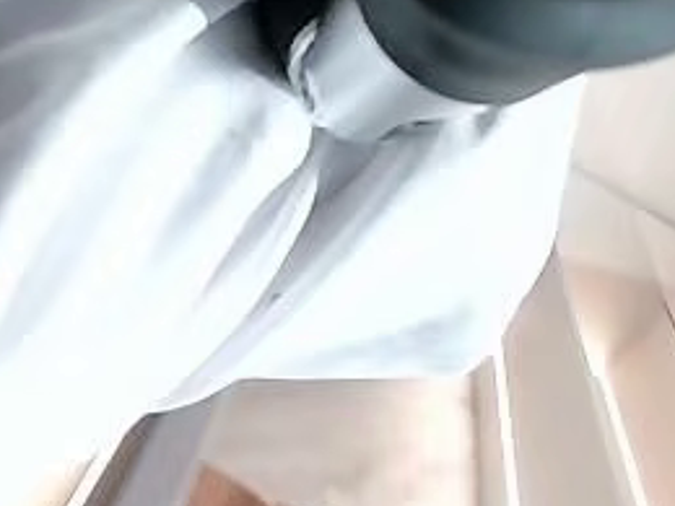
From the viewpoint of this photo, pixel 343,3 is 10.6 centimetres away.
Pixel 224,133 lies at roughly 11.3 centimetres from the camera.
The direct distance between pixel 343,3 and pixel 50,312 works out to 5.7 centimetres.
